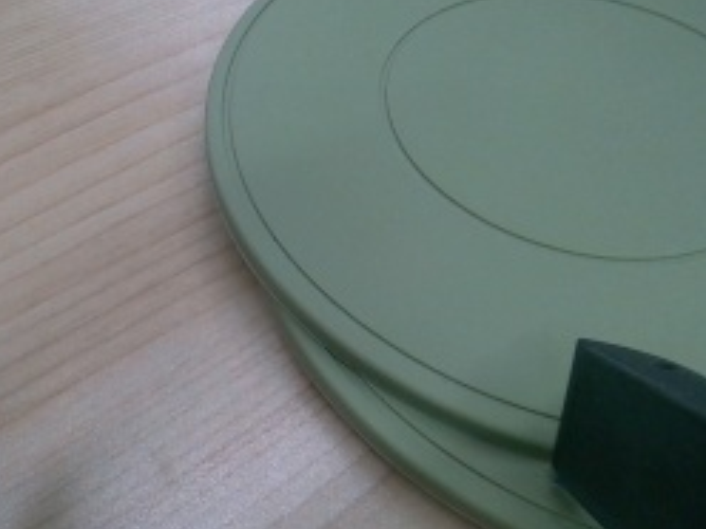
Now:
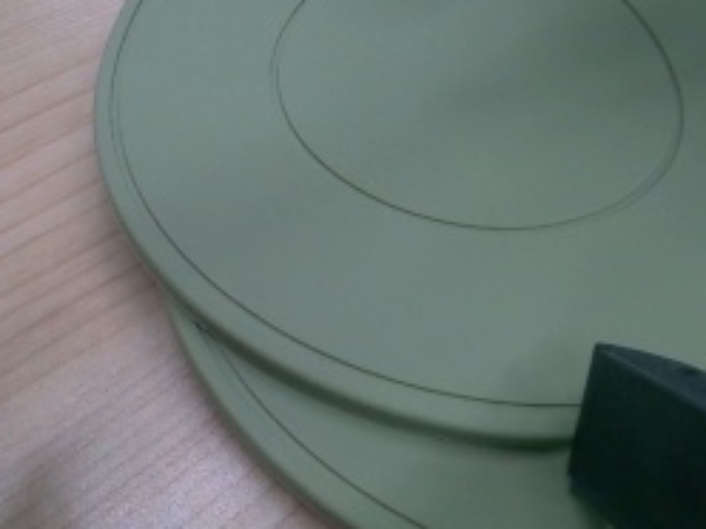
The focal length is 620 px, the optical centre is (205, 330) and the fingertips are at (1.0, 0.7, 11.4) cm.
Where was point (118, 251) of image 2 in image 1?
[213, 230]
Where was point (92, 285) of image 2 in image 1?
[188, 262]
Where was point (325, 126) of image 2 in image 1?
[425, 130]
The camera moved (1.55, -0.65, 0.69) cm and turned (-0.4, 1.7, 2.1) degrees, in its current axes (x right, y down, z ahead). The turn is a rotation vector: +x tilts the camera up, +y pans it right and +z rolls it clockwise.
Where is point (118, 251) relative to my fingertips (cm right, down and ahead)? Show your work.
Match in image 1: (213, 230)
Lens distortion: small
With the camera's turn undone = (213, 230) rotated by (0.4, -1.7, -2.1) degrees = (191, 226)
Parallax in x = 191 - 118 = 73 px
Pixels from centre = 191 - 205 = -14 px
Depth = (focal length * move right - pixels from centre * move ahead) / parallax = (620 * 1.55 - (-14) * 0.69) / 73 = (961 - (-9.66)) / 73 = 970.66 / 73 = 13.3 cm
Right of the camera = (x - centre x) * depth / focal length = (118 - 205) * 13.3 / 620 = -1.9 cm
Down from the camera = (y - centre y) * depth / focal length = (251 - 330) * 13.3 / 620 = -1.7 cm
Offset = (right, down, depth) - fingertips = (-1.9, -1.7, 13.3) - (1.0, 0.7, 11.4) = (-2.9, -2.4, 1.9) cm
Between the fingers? no
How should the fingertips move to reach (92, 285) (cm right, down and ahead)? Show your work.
Match in image 1: (188, 262)
Lens distortion: small
With the camera's turn undone = (188, 262) rotated by (0.4, -1.7, -2.1) degrees = (167, 259)
Parallax in x = 167 - 92 = 75 px
Pixels from centre = 167 - 205 = -38 px
Depth = (focal length * move right - pixels from centre * move ahead) / parallax = (620 * 1.55 - (-38) * 0.69) / 75 = (961 - (-26.22)) / 75 = 987.22 / 75 = 13.2 cm
Right of the camera = (x - centre x) * depth / focal length = (92 - 205) * 13.2 / 620 = -2.4 cm
Down from the camera = (y - centre y) * depth / focal length = (285 - 330) * 13.2 / 620 = -1.0 cm
Offset = (right, down, depth) - fingertips = (-2.4, -1.0, 13.2) - (1.0, 0.7, 11.4) = (-3.4, -1.7, 1.8) cm
Between the fingers? no
